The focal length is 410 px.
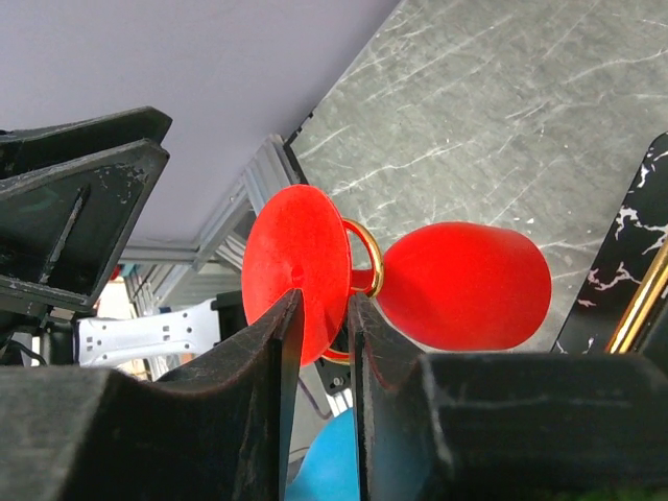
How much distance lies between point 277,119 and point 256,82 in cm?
7.9

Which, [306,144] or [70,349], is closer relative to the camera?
[70,349]

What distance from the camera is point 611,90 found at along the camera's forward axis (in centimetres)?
33.8

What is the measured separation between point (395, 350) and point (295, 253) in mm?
91

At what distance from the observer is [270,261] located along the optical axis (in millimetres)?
183

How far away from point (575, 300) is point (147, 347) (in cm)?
43.6

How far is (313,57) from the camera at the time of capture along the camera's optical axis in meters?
0.556

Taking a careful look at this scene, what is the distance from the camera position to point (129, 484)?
3.8 centimetres

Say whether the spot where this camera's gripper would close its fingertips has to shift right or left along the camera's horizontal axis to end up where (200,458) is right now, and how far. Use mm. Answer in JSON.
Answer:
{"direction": "left", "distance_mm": 16}

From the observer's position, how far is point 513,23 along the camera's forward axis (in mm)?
398

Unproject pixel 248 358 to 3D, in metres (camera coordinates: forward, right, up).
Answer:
(0.084, -0.019, -0.023)

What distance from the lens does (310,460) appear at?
0.862 ft

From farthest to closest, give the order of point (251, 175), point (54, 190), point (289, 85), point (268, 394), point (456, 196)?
point (251, 175) → point (289, 85) → point (456, 196) → point (54, 190) → point (268, 394)

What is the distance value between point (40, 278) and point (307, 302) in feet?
0.404

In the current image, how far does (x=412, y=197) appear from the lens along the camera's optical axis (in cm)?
46.6

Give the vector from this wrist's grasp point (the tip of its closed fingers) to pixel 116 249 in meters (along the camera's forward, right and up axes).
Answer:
(0.045, -0.104, 0.016)

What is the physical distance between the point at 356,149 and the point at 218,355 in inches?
18.47

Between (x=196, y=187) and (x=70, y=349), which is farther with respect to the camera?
(x=196, y=187)

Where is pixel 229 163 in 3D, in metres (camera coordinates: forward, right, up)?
(0.665, -0.183, 0.137)

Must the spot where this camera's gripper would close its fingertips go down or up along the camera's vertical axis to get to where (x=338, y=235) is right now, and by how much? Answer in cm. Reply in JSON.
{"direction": "up", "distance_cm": 2.1}

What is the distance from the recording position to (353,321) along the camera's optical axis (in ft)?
0.380

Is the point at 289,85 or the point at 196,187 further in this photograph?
the point at 196,187

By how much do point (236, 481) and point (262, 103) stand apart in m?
0.585

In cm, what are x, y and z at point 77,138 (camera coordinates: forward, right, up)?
(20.2, -13.2, 5.4)

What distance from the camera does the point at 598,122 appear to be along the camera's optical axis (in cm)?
34.3

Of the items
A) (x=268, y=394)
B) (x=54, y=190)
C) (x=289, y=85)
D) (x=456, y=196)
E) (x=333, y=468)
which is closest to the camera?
(x=268, y=394)

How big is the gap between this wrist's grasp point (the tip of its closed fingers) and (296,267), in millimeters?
27
